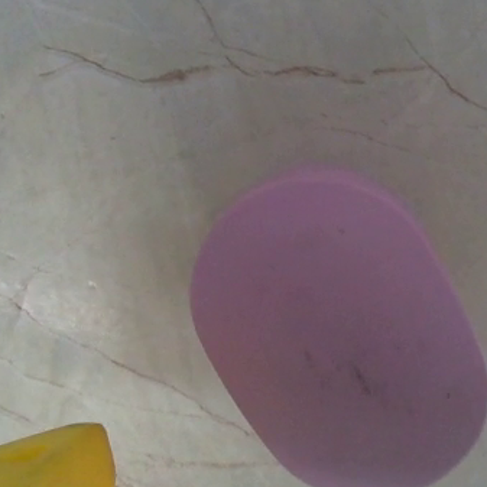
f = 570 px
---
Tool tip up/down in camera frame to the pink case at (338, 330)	Up
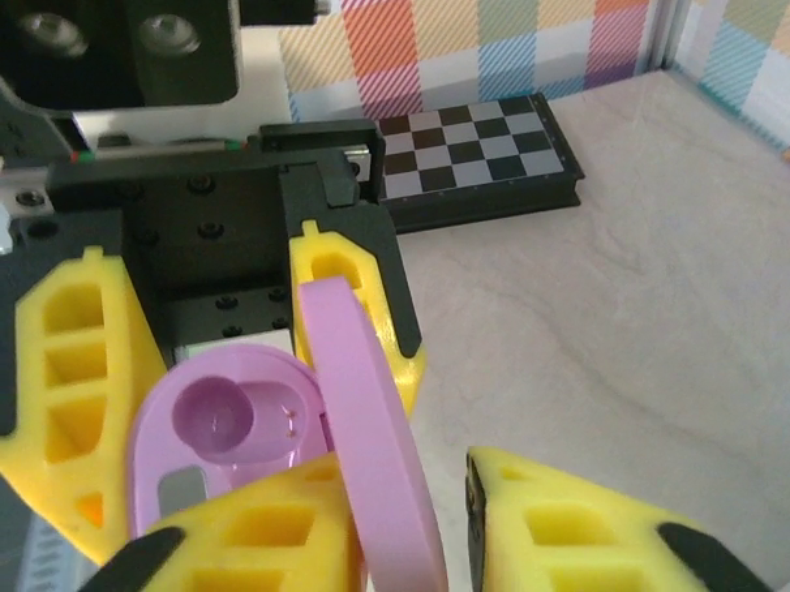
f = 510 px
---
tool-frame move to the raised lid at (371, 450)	Left 0.6 centimeters, up 2.7 centimeters and back 2.2 centimeters
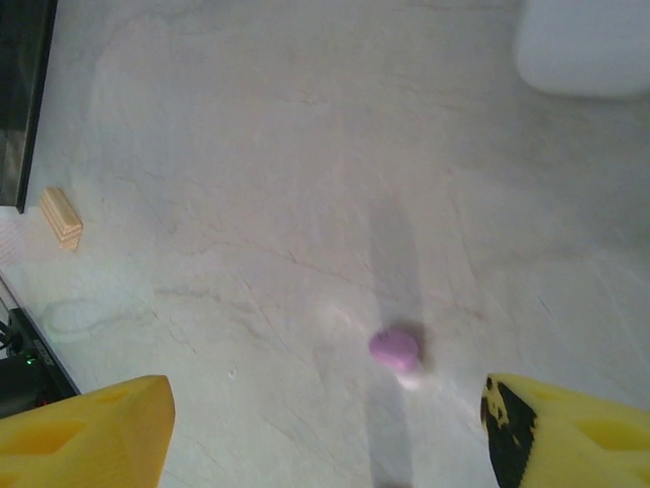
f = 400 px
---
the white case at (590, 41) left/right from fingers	Right 7.5 centimeters
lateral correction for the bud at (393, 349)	Right
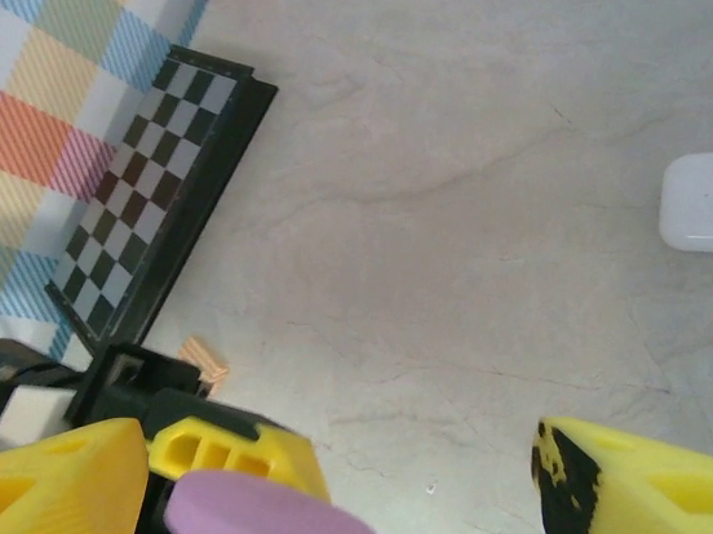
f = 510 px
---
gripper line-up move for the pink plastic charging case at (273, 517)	Left 1.6 centimeters and down 4.3 centimeters
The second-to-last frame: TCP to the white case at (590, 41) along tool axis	5.8 centimeters
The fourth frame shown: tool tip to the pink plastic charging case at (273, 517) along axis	1.6 centimeters
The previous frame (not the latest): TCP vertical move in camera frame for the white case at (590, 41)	Up
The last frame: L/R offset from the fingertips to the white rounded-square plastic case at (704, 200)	Right 21.1 centimeters
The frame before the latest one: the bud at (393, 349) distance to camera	16.7 centimeters
